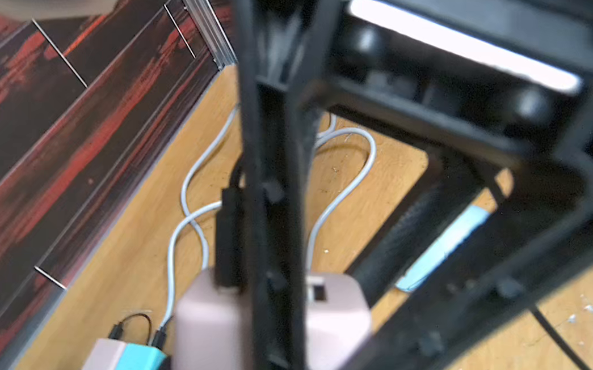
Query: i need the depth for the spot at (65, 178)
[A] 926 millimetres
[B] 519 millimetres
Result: [B] 519 millimetres
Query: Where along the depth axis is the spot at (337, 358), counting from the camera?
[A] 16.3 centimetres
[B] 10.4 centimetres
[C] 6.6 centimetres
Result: [C] 6.6 centimetres
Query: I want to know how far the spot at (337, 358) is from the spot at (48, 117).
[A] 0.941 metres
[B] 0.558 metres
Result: [B] 0.558 metres
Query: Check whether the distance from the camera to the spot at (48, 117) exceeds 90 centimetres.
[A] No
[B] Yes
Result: [A] No
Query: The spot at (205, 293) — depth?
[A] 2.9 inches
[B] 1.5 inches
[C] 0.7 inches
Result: [A] 2.9 inches
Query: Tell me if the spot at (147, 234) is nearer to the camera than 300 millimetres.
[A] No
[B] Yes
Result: [A] No
